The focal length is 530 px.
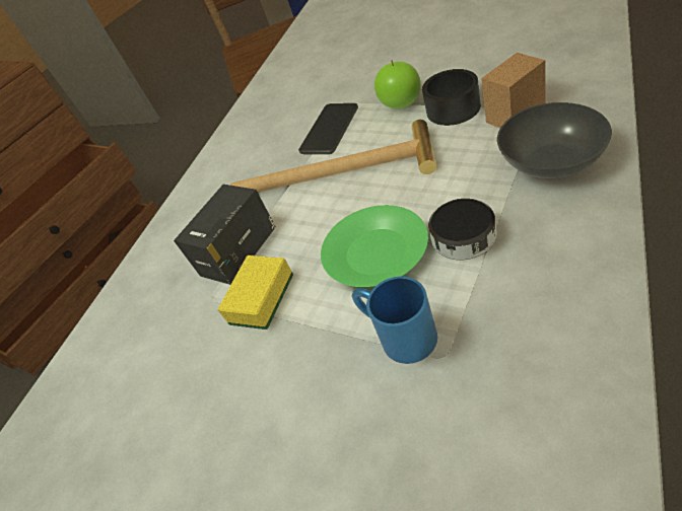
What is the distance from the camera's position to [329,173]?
0.847 metres

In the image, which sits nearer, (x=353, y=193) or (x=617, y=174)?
(x=617, y=174)

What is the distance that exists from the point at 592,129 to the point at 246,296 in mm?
527

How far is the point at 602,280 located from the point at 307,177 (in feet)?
1.528

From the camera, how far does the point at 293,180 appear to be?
33.73 inches

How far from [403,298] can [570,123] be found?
0.384 metres

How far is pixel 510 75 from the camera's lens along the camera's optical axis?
0.765 meters

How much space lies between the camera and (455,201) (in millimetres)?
690

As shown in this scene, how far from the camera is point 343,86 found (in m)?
1.044

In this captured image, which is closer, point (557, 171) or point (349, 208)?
point (557, 171)

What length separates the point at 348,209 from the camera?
79.3 cm

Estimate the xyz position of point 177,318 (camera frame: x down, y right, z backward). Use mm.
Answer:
(87, -225, -743)

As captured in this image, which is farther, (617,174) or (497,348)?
(617,174)

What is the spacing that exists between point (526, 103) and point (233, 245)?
484mm

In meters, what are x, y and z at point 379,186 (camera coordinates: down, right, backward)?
(-0.107, 0.058, -0.810)

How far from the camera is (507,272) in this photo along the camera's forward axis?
0.635 metres

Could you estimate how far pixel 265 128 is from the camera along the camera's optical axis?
3.343ft
